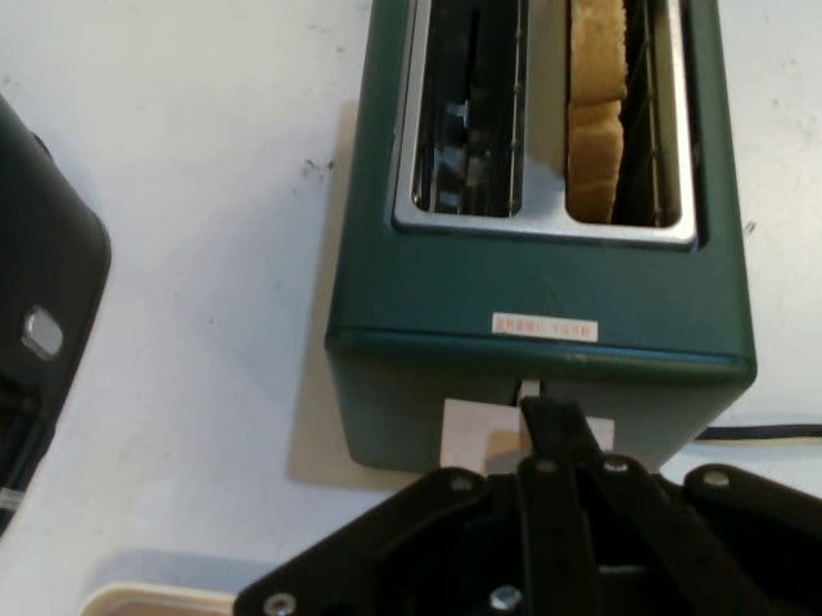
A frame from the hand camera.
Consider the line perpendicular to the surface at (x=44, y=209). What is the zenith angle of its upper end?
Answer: 90 degrees
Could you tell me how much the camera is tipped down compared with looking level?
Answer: 66 degrees
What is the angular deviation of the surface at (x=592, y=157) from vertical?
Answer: 15 degrees
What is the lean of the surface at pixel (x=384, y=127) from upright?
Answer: 84 degrees
